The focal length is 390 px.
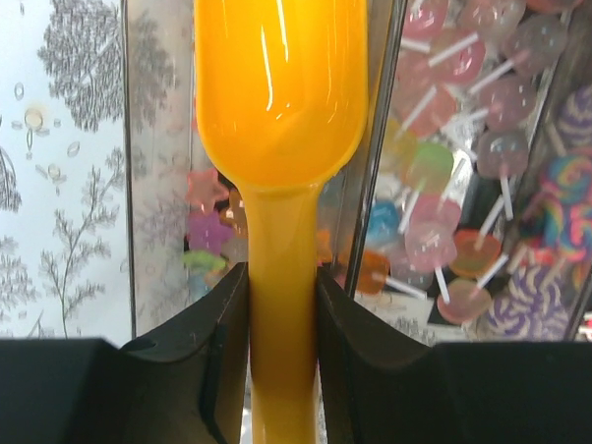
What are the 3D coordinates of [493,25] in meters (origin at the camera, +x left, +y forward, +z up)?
(-0.077, 0.153, 0.077)

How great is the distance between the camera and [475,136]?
16.6 cm

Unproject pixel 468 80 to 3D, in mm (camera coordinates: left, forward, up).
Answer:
(-70, 159, 58)

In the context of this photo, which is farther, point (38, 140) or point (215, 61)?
point (38, 140)

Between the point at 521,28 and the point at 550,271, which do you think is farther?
the point at 550,271

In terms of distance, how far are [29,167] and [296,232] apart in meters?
0.153

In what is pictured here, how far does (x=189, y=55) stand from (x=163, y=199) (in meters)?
0.068

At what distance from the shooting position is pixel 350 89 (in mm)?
121

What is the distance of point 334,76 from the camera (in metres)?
0.119

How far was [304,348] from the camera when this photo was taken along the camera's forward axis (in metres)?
0.121

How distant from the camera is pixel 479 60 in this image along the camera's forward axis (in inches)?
6.19

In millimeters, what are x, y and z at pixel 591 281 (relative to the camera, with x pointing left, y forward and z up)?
(-140, 184, -28)

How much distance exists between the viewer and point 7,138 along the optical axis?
183 mm

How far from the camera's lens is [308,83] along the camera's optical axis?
11.8 cm

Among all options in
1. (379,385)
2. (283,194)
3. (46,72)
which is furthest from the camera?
(46,72)

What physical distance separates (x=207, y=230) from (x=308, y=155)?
84 mm

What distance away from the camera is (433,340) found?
20.7 cm

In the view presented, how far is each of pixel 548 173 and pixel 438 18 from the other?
0.083 meters

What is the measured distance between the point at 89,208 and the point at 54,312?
0.229ft

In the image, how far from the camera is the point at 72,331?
21.6 cm

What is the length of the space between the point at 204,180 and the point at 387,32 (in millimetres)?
101

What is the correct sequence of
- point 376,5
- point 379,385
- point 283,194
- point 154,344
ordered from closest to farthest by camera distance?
point 379,385, point 154,344, point 283,194, point 376,5

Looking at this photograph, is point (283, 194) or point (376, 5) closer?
point (283, 194)
